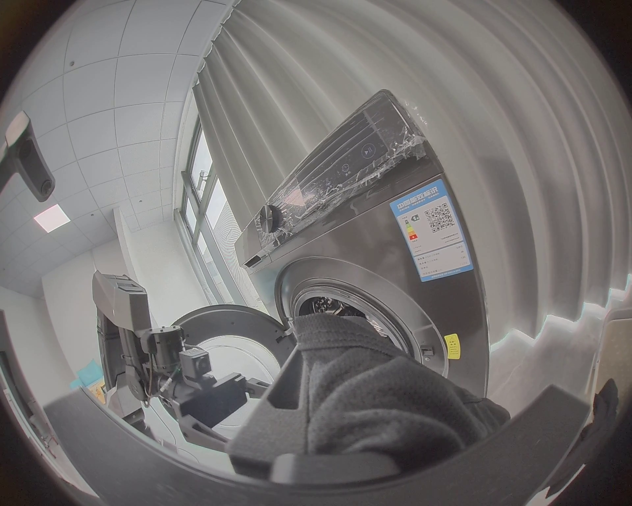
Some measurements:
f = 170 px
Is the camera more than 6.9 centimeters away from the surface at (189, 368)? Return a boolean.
True
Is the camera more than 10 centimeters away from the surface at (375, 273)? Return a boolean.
True
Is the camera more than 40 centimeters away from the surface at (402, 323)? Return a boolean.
False
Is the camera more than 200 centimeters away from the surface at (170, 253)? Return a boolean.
True
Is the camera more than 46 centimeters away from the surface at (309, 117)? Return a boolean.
True
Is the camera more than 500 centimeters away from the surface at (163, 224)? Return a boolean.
False
